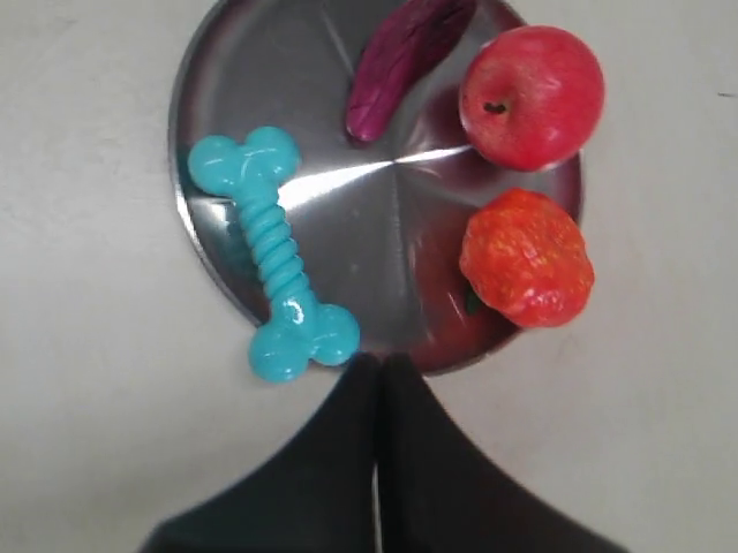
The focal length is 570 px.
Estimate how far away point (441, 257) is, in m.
0.361
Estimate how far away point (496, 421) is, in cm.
36.4
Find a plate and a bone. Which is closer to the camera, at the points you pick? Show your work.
Plate: at (381, 230), depth ≈ 35.0 cm
Bone: at (272, 255), depth ≈ 29.4 cm
Depths: 29.4 < 35.0
Answer: bone
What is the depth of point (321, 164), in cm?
34.2
